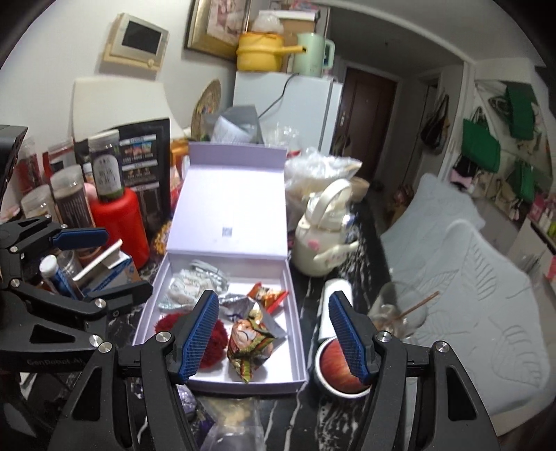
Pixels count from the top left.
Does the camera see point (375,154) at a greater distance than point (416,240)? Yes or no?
yes
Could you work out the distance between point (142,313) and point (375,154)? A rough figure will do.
398 cm
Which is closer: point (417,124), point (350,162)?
point (350,162)
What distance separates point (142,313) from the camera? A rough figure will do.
25 cm
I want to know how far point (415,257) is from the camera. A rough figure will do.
65 cm
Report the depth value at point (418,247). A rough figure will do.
66 cm
